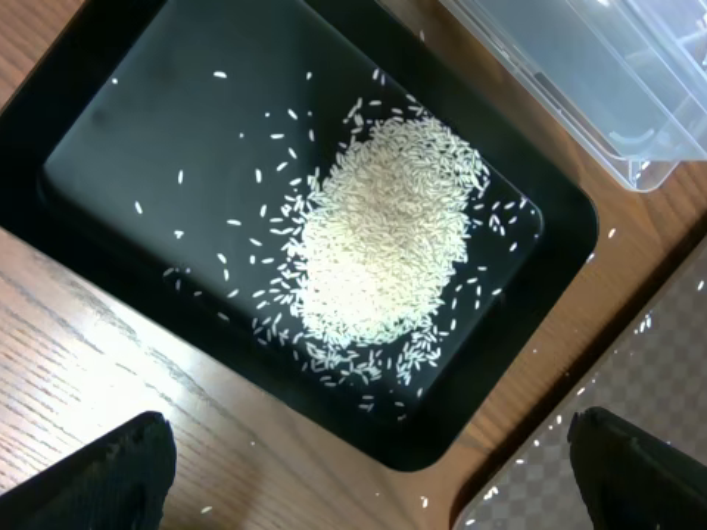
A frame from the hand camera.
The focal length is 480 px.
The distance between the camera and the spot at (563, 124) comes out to 12 inches.
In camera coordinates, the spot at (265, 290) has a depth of 11 inches.
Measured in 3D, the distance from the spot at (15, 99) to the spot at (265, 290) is 6 inches.
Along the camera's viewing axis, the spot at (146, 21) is 10 inches out.
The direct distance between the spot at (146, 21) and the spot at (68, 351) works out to 7 inches.
